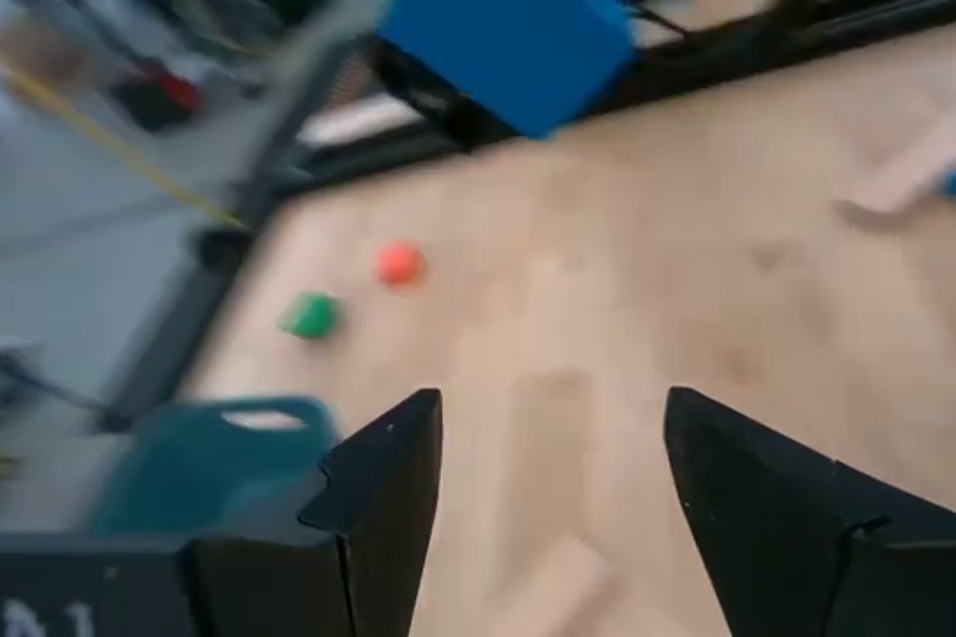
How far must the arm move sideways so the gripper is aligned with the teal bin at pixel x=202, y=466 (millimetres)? left: 203
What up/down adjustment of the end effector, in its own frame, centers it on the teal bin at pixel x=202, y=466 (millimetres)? down: 153
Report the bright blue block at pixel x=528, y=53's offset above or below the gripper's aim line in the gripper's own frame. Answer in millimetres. up: 67
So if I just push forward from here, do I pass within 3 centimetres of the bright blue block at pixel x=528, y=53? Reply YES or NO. NO.
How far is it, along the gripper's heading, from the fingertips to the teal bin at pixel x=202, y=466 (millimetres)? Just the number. 213
